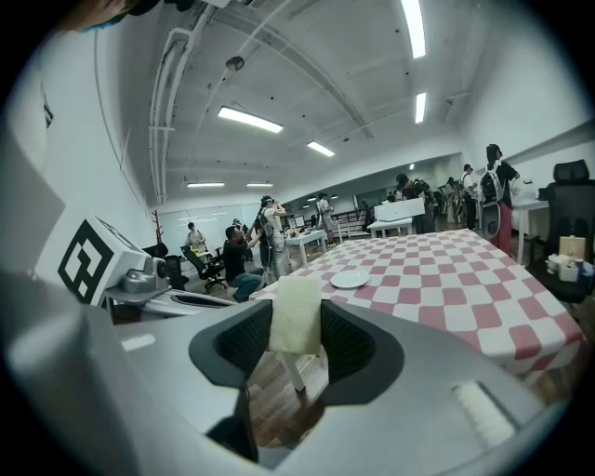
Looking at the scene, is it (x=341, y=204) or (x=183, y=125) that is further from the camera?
(x=341, y=204)

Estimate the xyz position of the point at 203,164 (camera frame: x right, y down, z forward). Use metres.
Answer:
(-3.147, -2.323, 3.887)

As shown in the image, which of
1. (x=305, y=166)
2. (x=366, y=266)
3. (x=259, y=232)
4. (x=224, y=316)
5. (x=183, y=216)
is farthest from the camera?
(x=305, y=166)

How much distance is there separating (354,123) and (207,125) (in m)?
3.881

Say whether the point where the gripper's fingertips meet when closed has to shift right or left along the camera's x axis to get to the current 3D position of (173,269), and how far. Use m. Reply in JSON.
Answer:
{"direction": "left", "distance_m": 1.265}

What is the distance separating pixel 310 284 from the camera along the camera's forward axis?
0.102 m

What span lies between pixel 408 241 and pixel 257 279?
187.7cm

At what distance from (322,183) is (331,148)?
4.359ft

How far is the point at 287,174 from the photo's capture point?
587.1 cm

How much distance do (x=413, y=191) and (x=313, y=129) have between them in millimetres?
3223

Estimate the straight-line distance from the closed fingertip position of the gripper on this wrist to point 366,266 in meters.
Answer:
0.617

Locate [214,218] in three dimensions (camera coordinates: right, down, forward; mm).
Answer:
(-3191, -572, 4911)

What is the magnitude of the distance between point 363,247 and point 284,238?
159.5 centimetres

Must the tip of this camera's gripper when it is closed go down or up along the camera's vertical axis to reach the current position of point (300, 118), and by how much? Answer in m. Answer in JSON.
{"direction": "up", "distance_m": 2.973}

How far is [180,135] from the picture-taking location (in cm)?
226.0

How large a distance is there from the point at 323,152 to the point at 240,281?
3.780m

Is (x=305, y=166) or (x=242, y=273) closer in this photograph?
(x=242, y=273)

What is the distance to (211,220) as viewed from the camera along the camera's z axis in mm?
4832

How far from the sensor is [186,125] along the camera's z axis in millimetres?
2086

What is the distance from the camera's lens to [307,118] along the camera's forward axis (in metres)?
3.015

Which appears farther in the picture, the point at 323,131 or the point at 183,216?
the point at 183,216

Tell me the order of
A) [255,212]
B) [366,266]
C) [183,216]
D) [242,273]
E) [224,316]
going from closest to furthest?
[224,316] < [366,266] < [242,273] < [183,216] < [255,212]

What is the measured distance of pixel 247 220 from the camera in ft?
18.882

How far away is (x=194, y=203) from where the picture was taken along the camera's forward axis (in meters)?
4.491

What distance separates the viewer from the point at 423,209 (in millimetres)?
1625

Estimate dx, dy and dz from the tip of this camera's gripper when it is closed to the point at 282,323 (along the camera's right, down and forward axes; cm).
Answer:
(-0.5, 1.4, -1.3)

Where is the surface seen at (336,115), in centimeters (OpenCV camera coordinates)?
(100.0, -309.7, 298.6)
